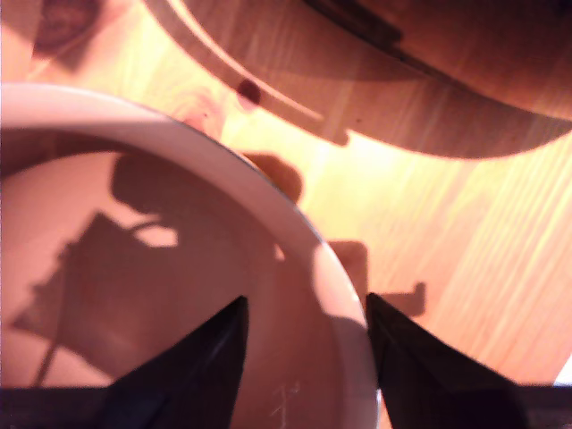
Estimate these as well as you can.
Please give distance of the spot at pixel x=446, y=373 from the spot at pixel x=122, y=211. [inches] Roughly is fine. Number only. 7
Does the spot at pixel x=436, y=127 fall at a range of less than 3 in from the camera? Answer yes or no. no
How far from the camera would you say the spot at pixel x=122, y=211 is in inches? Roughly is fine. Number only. 8
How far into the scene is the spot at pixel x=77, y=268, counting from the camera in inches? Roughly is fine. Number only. 8
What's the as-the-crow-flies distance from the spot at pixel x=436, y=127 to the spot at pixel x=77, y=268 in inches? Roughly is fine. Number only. 7
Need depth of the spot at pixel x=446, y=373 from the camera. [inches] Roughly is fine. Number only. 3
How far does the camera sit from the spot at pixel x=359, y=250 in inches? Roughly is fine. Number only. 8
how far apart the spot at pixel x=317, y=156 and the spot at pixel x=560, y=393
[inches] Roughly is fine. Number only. 6
